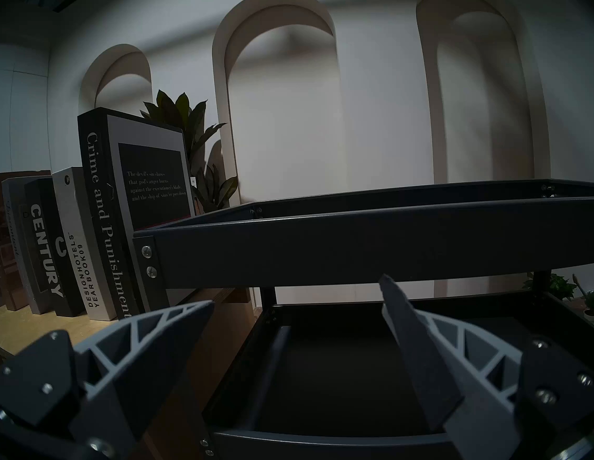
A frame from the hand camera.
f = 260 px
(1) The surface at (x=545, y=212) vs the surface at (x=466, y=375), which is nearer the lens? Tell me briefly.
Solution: I'd say the surface at (x=466, y=375).
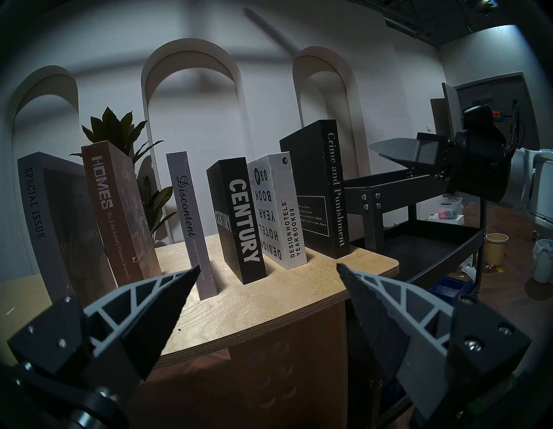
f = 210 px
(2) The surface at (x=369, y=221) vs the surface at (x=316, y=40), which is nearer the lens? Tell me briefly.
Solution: I'd say the surface at (x=369, y=221).
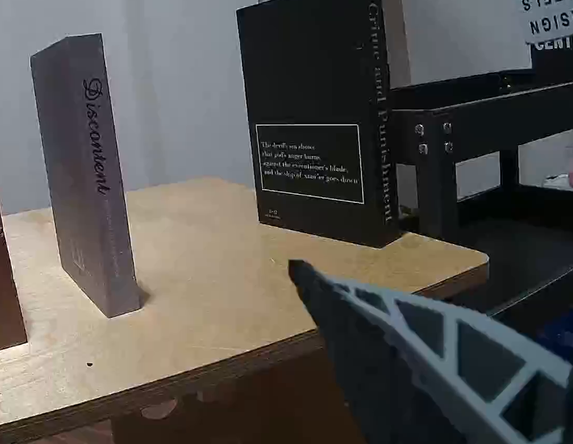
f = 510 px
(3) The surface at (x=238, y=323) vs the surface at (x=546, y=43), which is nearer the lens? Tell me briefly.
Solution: I'd say the surface at (x=238, y=323).
